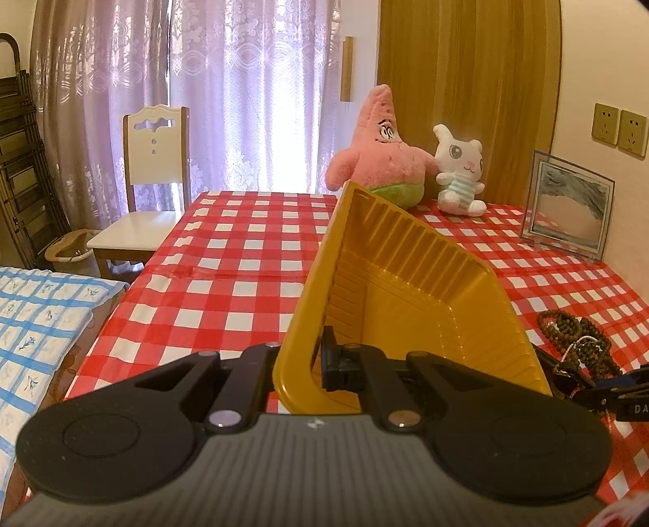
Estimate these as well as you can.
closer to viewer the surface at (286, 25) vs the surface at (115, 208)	The surface at (286, 25)
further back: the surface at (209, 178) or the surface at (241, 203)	The surface at (209, 178)
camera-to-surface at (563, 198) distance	44 cm
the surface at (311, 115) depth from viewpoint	130 cm
